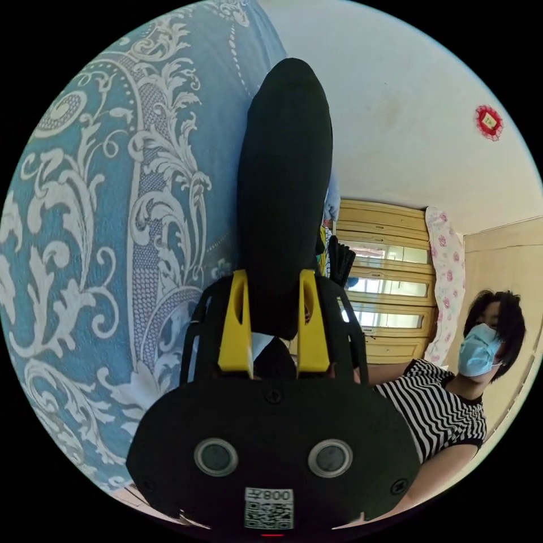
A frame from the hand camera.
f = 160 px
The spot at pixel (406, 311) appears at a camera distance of 154.6 centimetres.
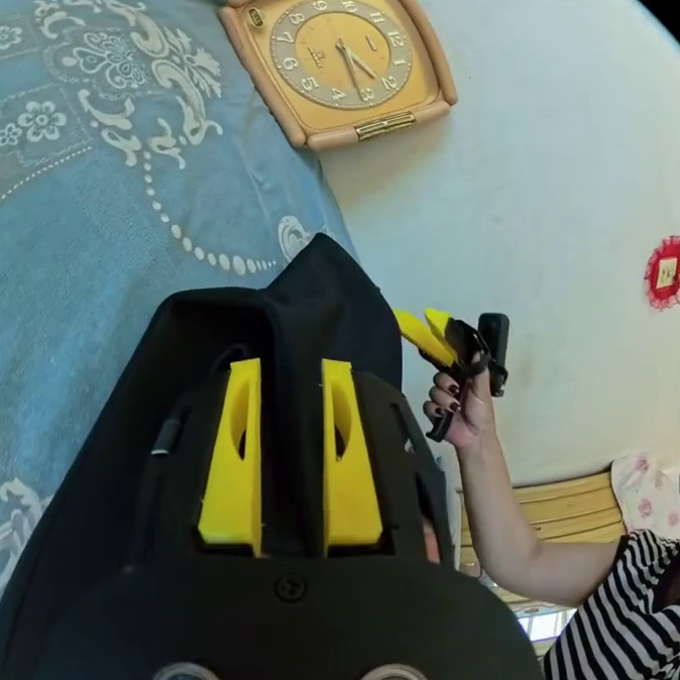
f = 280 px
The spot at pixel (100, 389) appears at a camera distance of 12.8 centimetres.
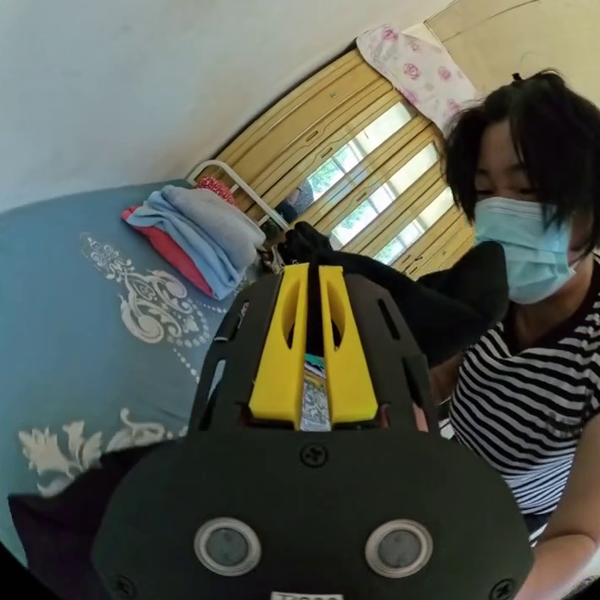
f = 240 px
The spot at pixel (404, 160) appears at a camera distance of 143.0 centimetres.
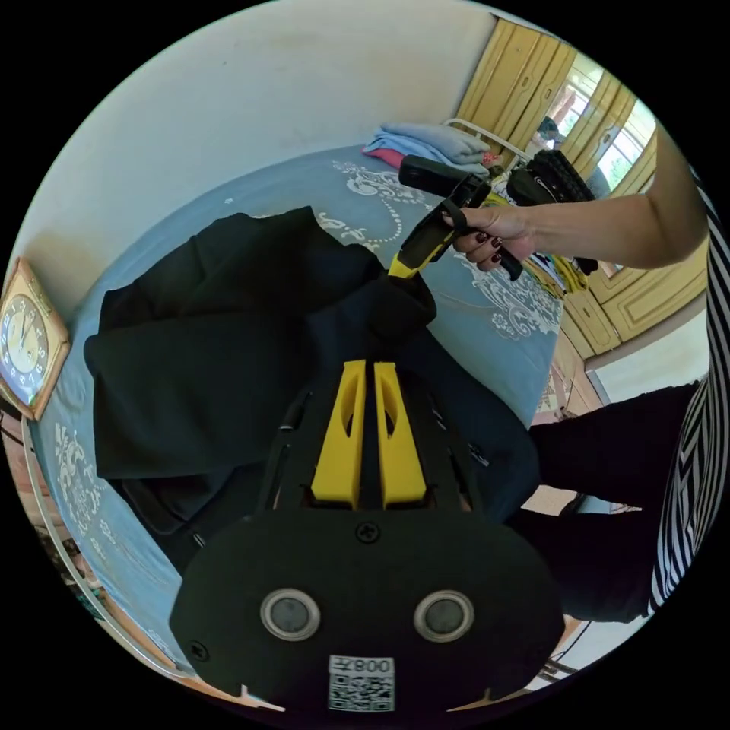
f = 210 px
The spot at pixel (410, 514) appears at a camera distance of 5.1 centimetres.
